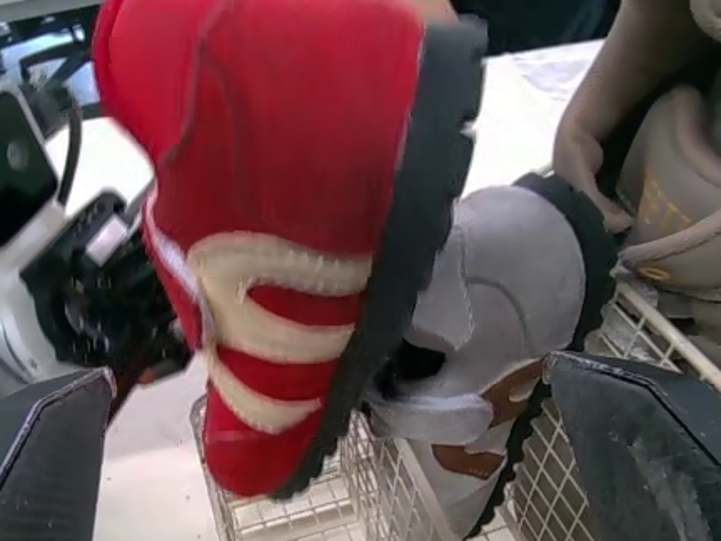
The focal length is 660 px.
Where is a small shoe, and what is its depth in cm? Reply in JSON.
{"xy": [523, 283], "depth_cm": 16.8}
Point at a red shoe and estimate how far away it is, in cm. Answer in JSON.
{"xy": [299, 114], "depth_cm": 10.1}
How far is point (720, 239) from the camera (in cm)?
14.8
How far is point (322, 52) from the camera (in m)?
0.099
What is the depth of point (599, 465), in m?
0.091
